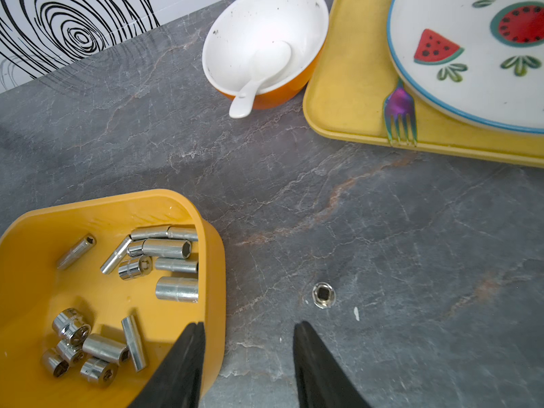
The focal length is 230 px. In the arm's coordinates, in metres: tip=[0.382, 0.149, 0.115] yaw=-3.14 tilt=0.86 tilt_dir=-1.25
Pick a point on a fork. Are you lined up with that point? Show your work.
Fork: pixel (398, 104)
Where the gripper would land if lowered vertically: (291, 312)
Error right in the picture ≈ 0.103 m
Error up in the picture ≈ 0.161 m
Picture right, in the arm's axes = (cos(yaw), sin(yaw)) = (cos(-3.14), sin(-3.14)) = (-1.000, -0.002)
Picture up, in the arm's axes = (-sin(yaw), cos(yaw)) = (0.002, -1.000)
Move = error right * picture right + error up * picture up = 0.103 * (-1.000, -0.002) + 0.161 * (0.002, -1.000) = (-0.103, -0.161) m
Goal = tip + move = (0.382, 0.149) + (-0.103, -0.161) = (0.279, -0.012) m
Length of the move = sqrt((-0.103)^2 + (-0.161)^2) = 0.191 m
Lined up (within 0.02 m)? 0.191 >= 0.02, so no
